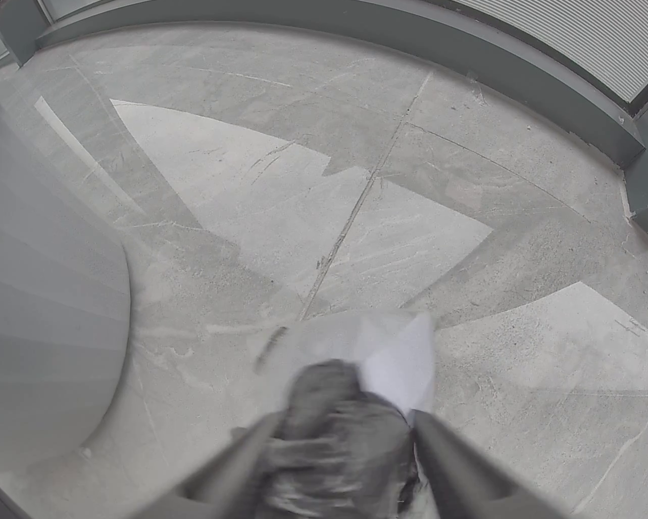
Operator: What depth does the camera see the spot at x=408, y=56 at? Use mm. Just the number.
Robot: 266
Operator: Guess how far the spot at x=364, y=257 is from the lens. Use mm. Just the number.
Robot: 170
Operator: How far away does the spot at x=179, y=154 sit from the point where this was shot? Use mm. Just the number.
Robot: 209
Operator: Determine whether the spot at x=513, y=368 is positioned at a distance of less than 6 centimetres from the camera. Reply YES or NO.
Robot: NO
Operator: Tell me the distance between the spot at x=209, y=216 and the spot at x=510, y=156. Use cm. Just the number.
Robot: 26.9
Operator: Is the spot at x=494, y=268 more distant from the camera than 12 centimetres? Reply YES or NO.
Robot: YES
